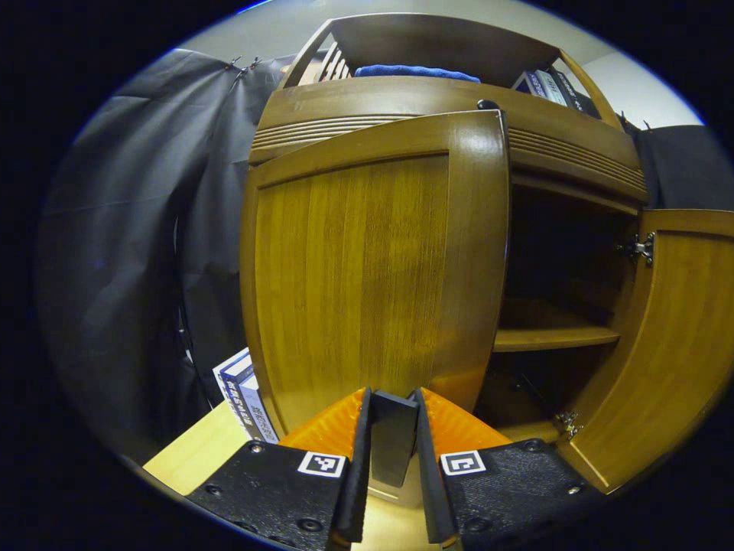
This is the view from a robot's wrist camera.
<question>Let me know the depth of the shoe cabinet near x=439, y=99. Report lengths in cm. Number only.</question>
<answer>20.0</answer>
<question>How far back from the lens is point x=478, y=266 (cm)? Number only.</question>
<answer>11.8</answer>
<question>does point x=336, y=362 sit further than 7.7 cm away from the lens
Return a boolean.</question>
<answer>true</answer>
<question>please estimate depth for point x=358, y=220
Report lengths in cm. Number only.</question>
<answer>15.4</answer>
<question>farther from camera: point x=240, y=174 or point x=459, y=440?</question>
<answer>point x=240, y=174</answer>
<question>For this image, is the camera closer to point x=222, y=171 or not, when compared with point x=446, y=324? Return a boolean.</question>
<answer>false</answer>
